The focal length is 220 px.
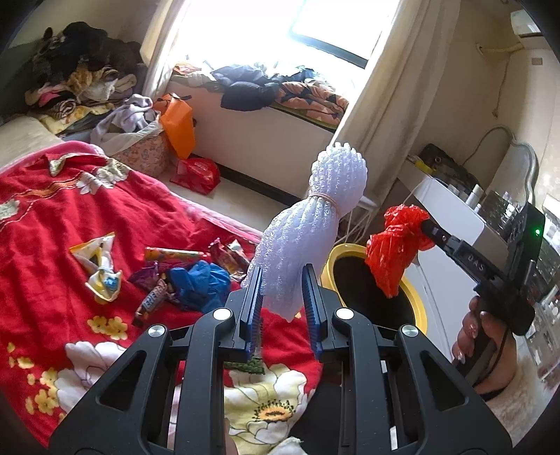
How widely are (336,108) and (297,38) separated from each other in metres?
1.097

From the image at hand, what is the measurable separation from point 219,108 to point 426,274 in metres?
1.588

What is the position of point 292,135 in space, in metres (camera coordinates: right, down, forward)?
(0.081, -0.589, 1.373)

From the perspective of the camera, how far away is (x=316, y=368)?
234mm

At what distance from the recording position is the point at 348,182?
0.146 meters

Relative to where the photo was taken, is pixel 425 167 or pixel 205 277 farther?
pixel 425 167

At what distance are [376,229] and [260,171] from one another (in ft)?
3.122

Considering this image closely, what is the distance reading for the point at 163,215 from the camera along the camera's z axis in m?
0.325

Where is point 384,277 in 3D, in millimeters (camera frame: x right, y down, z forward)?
(103, 54, 191)

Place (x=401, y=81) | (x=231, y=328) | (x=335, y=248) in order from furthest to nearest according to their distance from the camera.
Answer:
(x=401, y=81), (x=335, y=248), (x=231, y=328)

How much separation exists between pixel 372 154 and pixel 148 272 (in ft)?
4.436

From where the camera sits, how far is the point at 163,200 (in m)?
0.350

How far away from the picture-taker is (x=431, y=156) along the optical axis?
3.589ft

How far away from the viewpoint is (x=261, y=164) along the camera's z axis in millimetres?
1525

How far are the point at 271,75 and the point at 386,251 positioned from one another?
150.0cm

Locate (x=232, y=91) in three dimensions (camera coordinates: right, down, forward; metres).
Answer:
(-0.320, -0.896, 1.246)

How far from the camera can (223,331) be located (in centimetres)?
7.1

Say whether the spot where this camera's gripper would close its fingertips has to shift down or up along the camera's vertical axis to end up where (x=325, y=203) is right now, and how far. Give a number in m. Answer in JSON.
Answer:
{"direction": "up", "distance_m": 0.048}

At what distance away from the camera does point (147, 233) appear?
0.932 feet

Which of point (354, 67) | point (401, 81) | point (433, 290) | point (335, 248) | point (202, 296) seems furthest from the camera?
point (354, 67)

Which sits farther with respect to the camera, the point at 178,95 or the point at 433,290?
the point at 178,95

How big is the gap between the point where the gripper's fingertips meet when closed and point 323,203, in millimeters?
56

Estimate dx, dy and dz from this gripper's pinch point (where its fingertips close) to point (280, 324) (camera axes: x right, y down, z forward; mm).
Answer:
(0, 98, 130)

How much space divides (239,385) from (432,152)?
152.1 centimetres

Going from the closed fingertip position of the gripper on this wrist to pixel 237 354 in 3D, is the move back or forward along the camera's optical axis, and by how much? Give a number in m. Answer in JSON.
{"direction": "back", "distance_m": 0.065}

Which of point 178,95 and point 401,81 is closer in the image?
point 401,81

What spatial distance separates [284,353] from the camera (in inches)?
9.20
